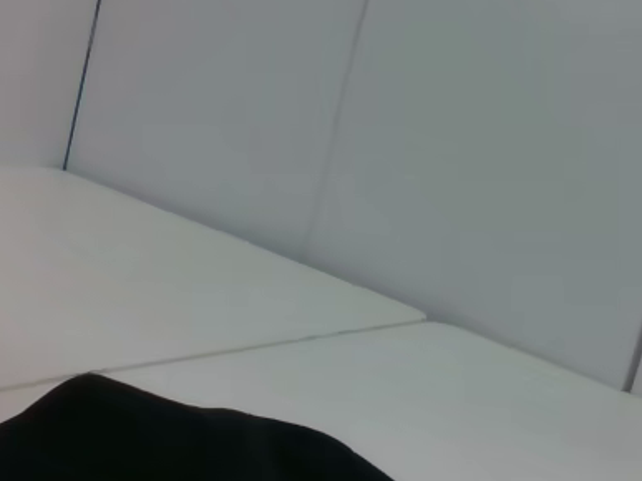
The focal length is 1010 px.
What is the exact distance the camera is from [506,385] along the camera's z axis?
0.84 m

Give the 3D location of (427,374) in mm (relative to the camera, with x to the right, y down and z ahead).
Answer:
(85, 107, 813)

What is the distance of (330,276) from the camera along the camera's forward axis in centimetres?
107.7

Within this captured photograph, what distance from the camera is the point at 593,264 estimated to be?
0.93 meters

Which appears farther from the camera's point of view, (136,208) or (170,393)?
(136,208)

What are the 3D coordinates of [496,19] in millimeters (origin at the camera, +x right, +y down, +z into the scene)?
(170, -215, 972)

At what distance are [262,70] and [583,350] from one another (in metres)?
0.46

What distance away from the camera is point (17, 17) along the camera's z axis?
1163 mm

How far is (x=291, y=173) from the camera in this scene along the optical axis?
1.11m

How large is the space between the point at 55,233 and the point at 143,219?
0.559 ft

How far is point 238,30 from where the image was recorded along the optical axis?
1.14m

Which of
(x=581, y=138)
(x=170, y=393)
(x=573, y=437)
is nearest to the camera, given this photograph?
(x=170, y=393)

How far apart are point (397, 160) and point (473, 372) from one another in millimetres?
274

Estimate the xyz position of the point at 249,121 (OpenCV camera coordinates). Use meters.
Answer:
(-0.081, -0.134, 1.139)

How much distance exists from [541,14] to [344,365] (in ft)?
1.31

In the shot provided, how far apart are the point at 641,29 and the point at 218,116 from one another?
0.48 metres

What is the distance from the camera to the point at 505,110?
0.97m

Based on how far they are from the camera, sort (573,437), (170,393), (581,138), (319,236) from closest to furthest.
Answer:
(170,393), (573,437), (581,138), (319,236)

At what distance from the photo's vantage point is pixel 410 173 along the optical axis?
1032mm

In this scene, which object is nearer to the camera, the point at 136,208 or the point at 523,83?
the point at 523,83

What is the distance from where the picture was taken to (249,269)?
3.328 feet

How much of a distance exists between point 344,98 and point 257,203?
0.528 feet

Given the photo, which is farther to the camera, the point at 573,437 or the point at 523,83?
the point at 523,83
